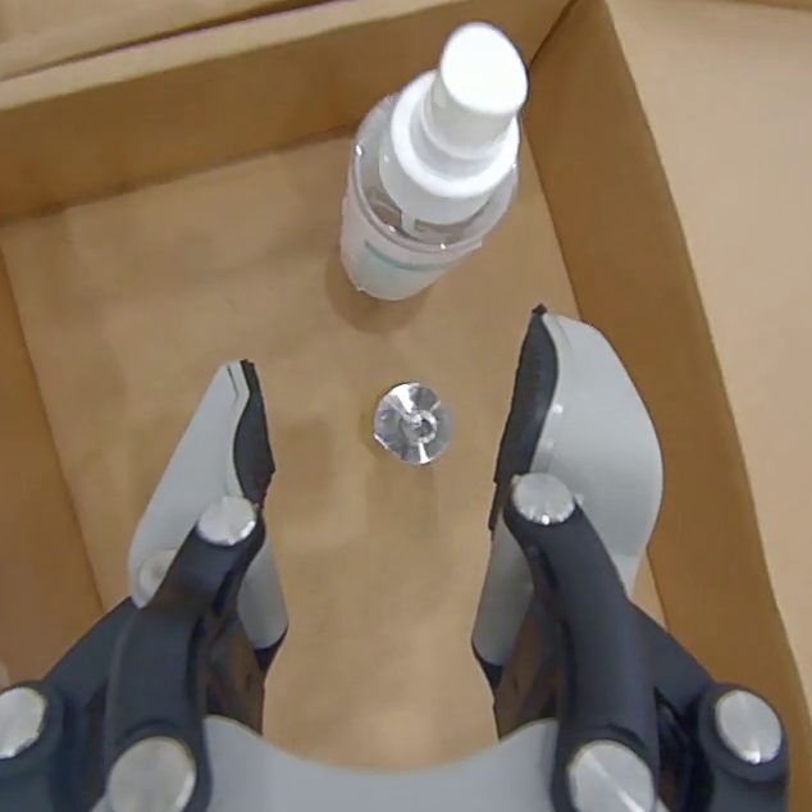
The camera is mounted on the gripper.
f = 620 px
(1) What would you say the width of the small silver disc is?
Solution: approx. 0.030 m
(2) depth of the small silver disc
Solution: approx. 0.232 m
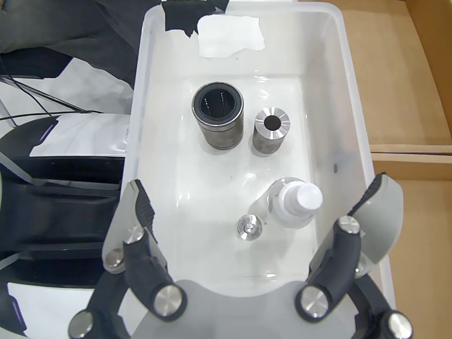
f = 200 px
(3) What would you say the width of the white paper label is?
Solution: approx. 0.044 m
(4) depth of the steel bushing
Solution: approx. 0.214 m
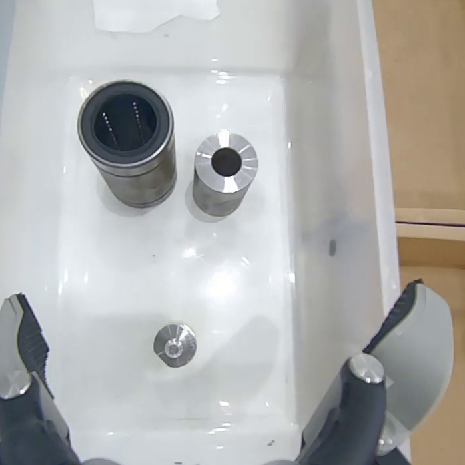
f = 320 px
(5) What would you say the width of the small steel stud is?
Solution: approx. 0.024 m
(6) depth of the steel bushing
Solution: approx. 0.195 m
